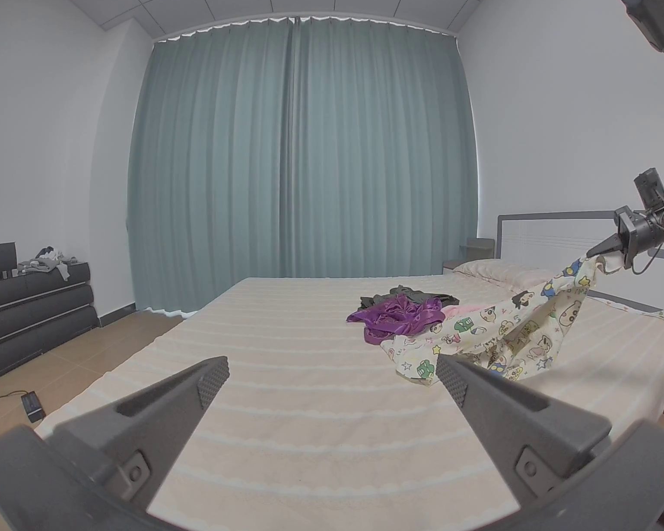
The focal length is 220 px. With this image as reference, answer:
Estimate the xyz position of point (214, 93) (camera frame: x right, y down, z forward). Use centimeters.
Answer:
(-104.7, -150.1, 150.1)

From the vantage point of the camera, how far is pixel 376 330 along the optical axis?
66.0 cm

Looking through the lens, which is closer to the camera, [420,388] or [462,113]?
[420,388]

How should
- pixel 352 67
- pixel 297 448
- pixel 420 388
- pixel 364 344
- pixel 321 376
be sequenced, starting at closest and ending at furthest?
pixel 297 448
pixel 420 388
pixel 321 376
pixel 364 344
pixel 352 67

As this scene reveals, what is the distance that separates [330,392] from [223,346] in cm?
35.6

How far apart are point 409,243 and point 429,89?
4.805ft

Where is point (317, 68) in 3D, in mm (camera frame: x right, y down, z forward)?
(-128, -1709, 1519)

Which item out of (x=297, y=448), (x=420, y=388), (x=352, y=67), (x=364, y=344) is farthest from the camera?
(x=352, y=67)

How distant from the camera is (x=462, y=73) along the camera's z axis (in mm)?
1570

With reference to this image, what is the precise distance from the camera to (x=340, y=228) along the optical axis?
175.8 cm

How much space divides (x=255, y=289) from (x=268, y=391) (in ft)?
2.86

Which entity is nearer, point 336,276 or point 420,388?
point 420,388

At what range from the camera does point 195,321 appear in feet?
2.49

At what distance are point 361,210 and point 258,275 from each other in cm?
99.6

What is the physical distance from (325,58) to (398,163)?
3.870 feet

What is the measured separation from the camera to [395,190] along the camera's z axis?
1.74 m

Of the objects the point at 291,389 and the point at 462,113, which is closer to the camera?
the point at 291,389

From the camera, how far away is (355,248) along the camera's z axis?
70.61 inches

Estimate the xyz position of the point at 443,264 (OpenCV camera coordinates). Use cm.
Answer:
(101.6, 0.0, 191.9)

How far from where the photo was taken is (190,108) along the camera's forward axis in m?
1.51

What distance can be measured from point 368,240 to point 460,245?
0.91 metres

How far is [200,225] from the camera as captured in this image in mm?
1718

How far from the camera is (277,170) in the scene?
1.66 m
